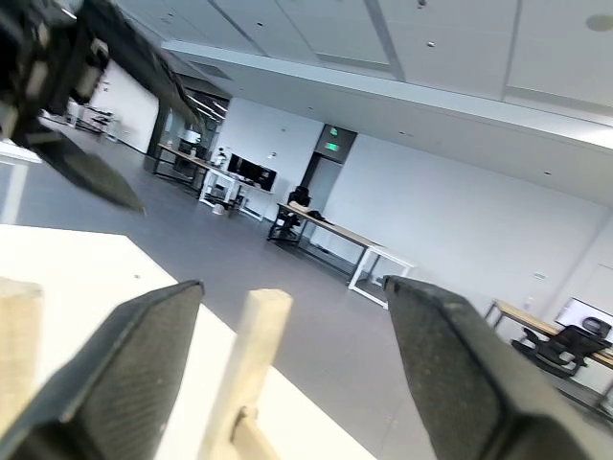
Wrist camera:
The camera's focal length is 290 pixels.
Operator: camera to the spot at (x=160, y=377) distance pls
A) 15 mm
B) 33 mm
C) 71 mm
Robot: C) 71 mm
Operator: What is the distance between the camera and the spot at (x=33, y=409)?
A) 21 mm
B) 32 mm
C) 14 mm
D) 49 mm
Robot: D) 49 mm
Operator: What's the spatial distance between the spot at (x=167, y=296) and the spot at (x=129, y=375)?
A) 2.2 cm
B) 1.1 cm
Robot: A) 2.2 cm
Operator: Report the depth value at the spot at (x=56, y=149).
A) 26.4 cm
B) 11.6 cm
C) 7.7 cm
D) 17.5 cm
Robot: D) 17.5 cm
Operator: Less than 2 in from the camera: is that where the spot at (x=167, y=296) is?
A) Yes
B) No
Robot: B) No
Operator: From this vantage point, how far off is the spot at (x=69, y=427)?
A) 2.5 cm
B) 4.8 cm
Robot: B) 4.8 cm
